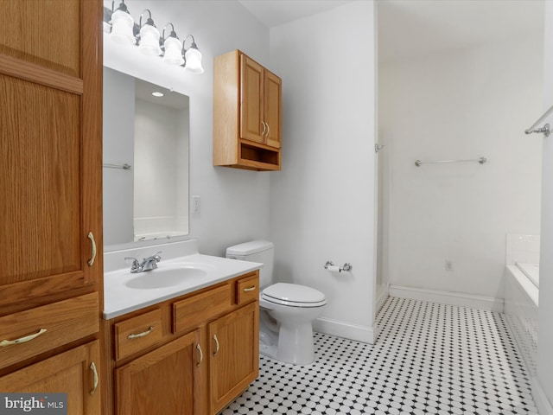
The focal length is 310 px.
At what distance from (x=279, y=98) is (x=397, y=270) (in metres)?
2.37

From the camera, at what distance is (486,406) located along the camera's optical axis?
5.58 feet

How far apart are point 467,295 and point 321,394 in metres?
2.28

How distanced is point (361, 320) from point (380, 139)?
6.99 feet

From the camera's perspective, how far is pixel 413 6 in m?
2.53

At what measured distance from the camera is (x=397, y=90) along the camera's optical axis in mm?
3557

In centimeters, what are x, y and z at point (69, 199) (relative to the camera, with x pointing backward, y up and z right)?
(-93, 2, -62)

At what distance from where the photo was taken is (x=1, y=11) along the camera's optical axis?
778 millimetres

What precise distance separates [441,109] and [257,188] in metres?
2.20

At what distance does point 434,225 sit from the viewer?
341cm

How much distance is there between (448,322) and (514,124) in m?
2.02

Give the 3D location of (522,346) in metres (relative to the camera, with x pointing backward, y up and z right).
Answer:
(-2.21, -0.99, 1.75)

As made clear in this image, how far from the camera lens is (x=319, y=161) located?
268cm

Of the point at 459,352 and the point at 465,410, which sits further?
the point at 459,352

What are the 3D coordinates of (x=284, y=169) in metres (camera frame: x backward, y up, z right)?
(-2.85, 0.34, 0.08)

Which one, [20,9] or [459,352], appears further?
[459,352]

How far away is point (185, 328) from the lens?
1323mm

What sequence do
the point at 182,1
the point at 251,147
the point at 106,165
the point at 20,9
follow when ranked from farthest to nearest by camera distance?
the point at 251,147 > the point at 182,1 > the point at 106,165 > the point at 20,9

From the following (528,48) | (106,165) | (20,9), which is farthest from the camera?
(528,48)

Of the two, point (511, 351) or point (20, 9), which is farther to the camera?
point (511, 351)

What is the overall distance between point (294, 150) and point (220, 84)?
2.95 feet

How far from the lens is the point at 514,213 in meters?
3.04

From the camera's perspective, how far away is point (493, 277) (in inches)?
124
